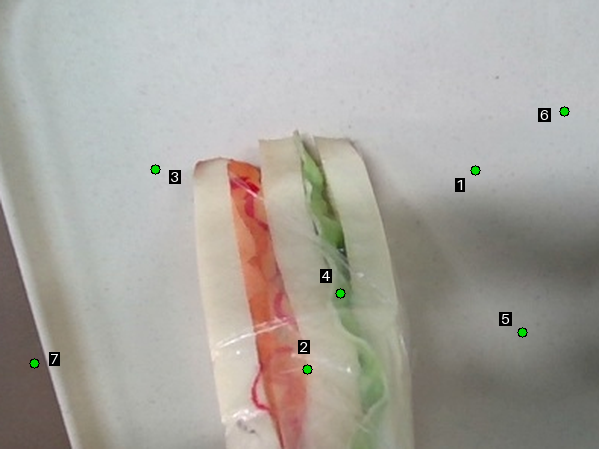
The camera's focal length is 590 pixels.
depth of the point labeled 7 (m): 0.220
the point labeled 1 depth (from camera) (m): 0.178
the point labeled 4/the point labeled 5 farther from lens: point labeled 5
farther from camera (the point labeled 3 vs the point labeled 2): point labeled 3
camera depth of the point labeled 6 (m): 0.171
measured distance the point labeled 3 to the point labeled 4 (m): 0.088
